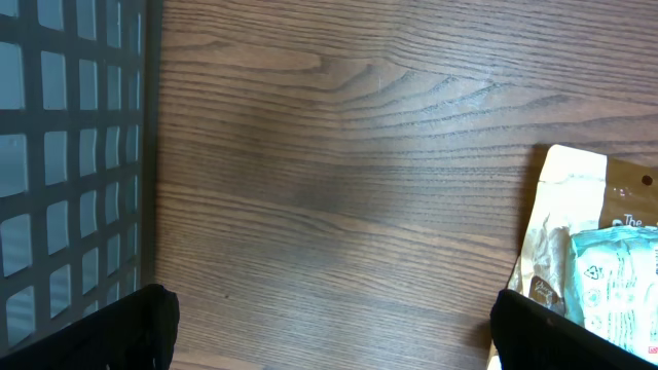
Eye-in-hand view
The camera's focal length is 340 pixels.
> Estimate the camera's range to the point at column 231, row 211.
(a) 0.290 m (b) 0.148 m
(a)
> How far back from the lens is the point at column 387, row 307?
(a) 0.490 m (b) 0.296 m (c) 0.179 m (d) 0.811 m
(b)
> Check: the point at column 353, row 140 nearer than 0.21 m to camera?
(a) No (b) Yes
(a)
